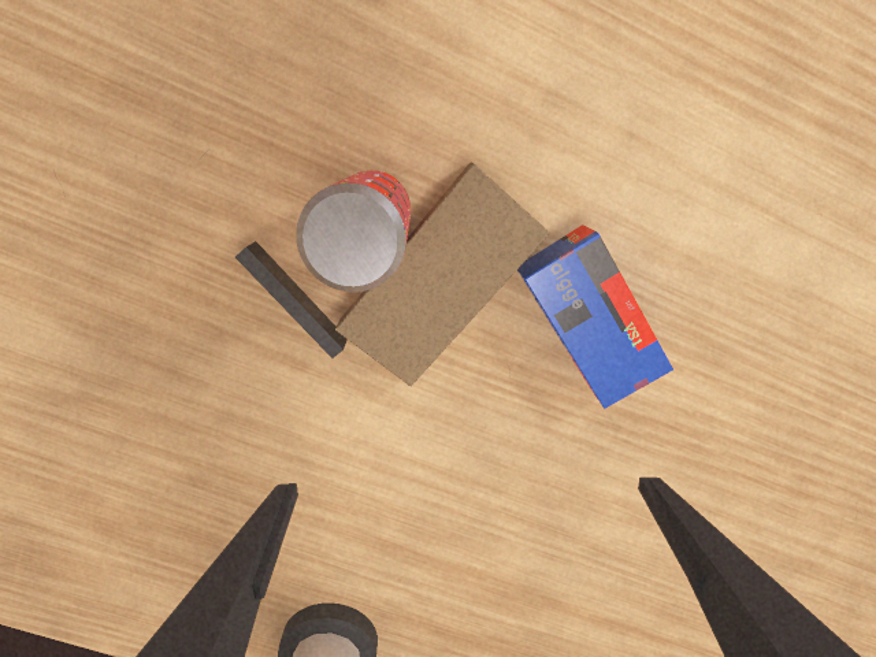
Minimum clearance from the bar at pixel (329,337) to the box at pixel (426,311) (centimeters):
0.7 centimetres
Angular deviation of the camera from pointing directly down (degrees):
19°
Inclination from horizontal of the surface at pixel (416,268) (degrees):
0°
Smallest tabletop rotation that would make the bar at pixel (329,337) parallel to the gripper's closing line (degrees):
51°
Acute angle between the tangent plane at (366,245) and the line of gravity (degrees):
90°
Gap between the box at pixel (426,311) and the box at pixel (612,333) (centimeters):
0.5 centimetres
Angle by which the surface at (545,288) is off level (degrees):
0°
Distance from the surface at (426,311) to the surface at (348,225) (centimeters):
13.6 centimetres
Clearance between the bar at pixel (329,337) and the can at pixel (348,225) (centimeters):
5.4 centimetres
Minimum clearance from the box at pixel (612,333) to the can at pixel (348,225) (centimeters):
8.5 centimetres
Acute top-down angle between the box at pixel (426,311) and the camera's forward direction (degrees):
45°
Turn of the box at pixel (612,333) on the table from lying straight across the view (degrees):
57°
